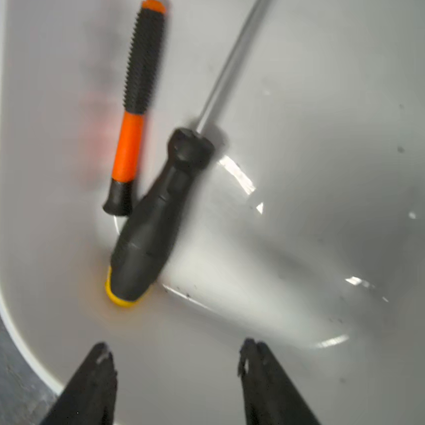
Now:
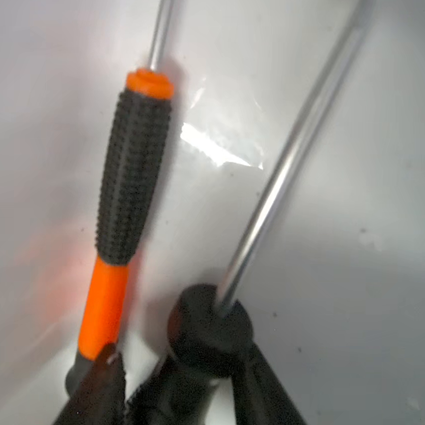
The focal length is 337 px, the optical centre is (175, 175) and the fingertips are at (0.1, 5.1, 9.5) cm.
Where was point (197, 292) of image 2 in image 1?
[178, 129]
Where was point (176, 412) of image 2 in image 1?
[170, 194]
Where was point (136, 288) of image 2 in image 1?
[142, 142]
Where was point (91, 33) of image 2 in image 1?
out of view
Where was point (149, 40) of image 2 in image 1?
out of view
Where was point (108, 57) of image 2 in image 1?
out of view
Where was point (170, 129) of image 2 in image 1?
[162, 33]
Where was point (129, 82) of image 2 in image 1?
[142, 6]
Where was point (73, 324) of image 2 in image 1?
[107, 167]
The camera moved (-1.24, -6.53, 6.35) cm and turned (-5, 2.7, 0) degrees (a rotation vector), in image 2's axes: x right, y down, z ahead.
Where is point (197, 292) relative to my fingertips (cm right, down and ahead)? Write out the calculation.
In image 1: (178, 129)
Lens distortion: small
With the camera's turn undone = (178, 129) rotated by (5, -2.7, 0) degrees = (162, 99)
Shift in y = 99 - 292 = -193 px
Pixels from centre = 99 - 175 = -76 px
Depth = (focal length * move down - pixels from centre * move ahead) / shift = (337 * (-6.53) - (-76) * 6.35) / (-193) = (-2200.61 - (-482.6)) / (-193) = -1718.01 / (-193) = 8.9 cm
Right of the camera ≈ 0.6 cm
Down from the camera ≈ 2.9 cm
Offset = (right, down, depth) - fingertips = (0.6, 2.9, 8.9) - (0.1, 5.1, 9.5) = (0.5, -2.2, -0.6) cm
Would the fingertips close on that exact spot? no
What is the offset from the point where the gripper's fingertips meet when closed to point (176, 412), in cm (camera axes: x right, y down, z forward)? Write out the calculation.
In image 1: (170, 194)
Lens distortion: small
With the camera's turn undone = (170, 194) rotated by (5, -2.7, 0) degrees = (154, 165)
Shift in y = 165 - 412 = -247 px
Pixels from centre = 165 - 175 = -10 px
Depth = (focal length * move down - pixels from centre * move ahead) / shift = (337 * (-6.53) - (-10) * 6.35) / (-247) = (-2200.61 - (-63.5)) / (-247) = -2137.11 / (-247) = 8.7 cm
Right of the camera ≈ 0.0 cm
Down from the camera ≈ 5.7 cm
Offset = (right, down, depth) - fingertips = (0.0, 5.7, 8.7) - (0.1, 5.1, 9.5) = (-0.1, 0.6, -0.8) cm
Would the fingertips close on that exact spot? yes
